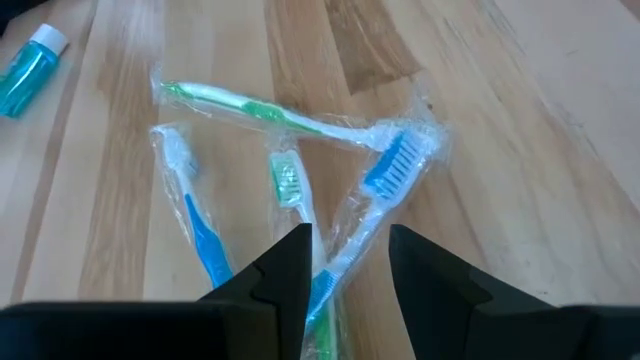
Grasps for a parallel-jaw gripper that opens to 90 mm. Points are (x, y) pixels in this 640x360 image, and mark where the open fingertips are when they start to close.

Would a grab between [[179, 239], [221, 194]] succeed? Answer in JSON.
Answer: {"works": true}

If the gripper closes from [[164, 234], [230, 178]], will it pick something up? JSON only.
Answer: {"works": true}

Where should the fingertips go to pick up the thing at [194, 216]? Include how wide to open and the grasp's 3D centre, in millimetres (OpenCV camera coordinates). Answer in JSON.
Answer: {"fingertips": [[156, 228], [239, 179]], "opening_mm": 55, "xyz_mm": [-66, 13, 176]}

